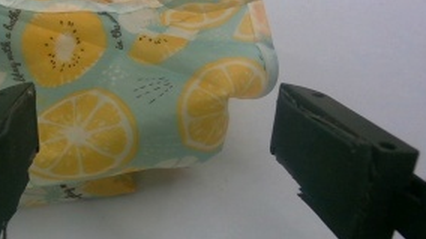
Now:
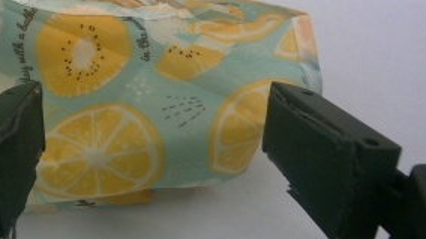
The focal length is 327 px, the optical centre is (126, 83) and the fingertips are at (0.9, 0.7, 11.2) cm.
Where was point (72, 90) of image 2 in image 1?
[57, 81]
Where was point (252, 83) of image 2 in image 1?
[214, 62]
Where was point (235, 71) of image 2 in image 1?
[199, 53]
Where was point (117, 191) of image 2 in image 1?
[99, 170]
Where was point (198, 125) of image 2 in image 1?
[166, 101]
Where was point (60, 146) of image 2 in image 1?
[46, 129]
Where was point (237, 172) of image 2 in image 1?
[212, 148]
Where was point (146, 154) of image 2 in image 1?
[121, 129]
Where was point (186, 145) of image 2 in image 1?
[157, 118]
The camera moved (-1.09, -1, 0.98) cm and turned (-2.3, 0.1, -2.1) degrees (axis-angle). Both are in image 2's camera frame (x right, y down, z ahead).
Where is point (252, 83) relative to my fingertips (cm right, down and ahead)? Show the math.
Same point in image 1: (214, 62)
Lens distortion: small
Corrected for the turn = (214, 62) rotated by (2.3, -0.1, 2.1) degrees = (215, 52)
Parallax in x = 215 − 252 = -37 px
Pixels from centre = 215 − 126 = 89 px
Depth = (focal length × move right − pixels from centre × move ahead) / parallax = (327 × (-1.09) − 89 × 0.98) / (-37) = (-356.43 − 87.22) / (-37) = -443.65 / (-37) = 12.0 cm
Right of the camera = (x − centre x) × depth / focal length = (252 − 126) × 12.0 / 327 = 4.6 cm
Down from the camera = (y − centre y) × depth / focal length = (83 − 83) × 12.0 / 327 = 0.0 cm
From the fingertips = (right, down, depth) − fingertips = (4.6, 0.0, 12.0) − (0.9, 0.7, 11.2) = (3.7, -0.7, 0.8) cm
Between the fingers? maybe
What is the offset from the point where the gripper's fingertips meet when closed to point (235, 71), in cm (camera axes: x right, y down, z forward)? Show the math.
Same point in image 1: (199, 53)
Lens distortion: small
Corrected for the turn = (199, 53) rotated by (2.3, -0.1, 2.1) degrees = (200, 42)
Parallax in x = 200 − 235 = -35 px
Pixels from centre = 200 − 126 = 74 px
Depth = (focal length × move right − pixels from centre × move ahead) / parallax = (327 × (-1.09) − 74 × 0.98) / (-35) = (-356.43 − 72.52) / (-35) = -428.95 / (-35) = 12.3 cm
Right of the camera = (x − centre x) × depth / focal length = (235 − 126) × 12.3 / 327 = 4.1 cm
Down from the camera = (y − centre y) × depth / focal length = (71 − 83) × 12.3 / 327 = -0.5 cm
From the fingertips = (right, down, depth) − fingertips = (4.1, -0.5, 12.3) − (0.9, 0.7, 11.2) = (3.2, -1.2, 1.1) cm
Between the fingers? maybe
